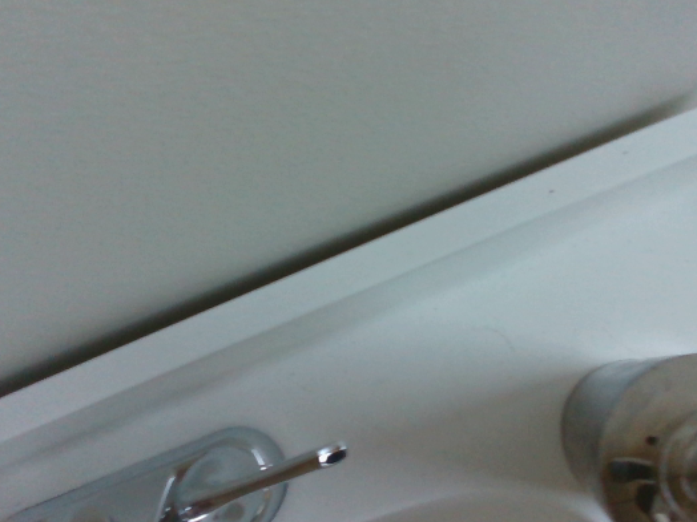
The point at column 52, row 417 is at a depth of 39.9cm.
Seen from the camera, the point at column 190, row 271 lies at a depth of 35.9cm.
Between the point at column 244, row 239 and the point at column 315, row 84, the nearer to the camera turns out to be the point at column 315, row 84.
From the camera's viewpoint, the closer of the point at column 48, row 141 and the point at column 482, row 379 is the point at column 48, row 141.
